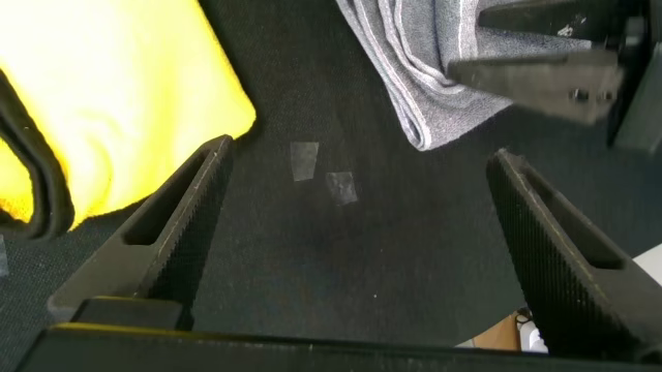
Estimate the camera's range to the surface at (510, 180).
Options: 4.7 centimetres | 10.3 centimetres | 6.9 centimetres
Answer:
10.3 centimetres
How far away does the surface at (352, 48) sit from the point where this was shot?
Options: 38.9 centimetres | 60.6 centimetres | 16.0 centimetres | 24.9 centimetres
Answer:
24.9 centimetres
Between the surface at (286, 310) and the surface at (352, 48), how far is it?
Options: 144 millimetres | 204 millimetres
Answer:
204 millimetres
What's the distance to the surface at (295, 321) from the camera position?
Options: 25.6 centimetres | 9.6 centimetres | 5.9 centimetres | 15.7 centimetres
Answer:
25.6 centimetres
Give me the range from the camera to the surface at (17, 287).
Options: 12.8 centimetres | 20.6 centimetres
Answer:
20.6 centimetres
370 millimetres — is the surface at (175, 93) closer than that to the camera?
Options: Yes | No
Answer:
Yes
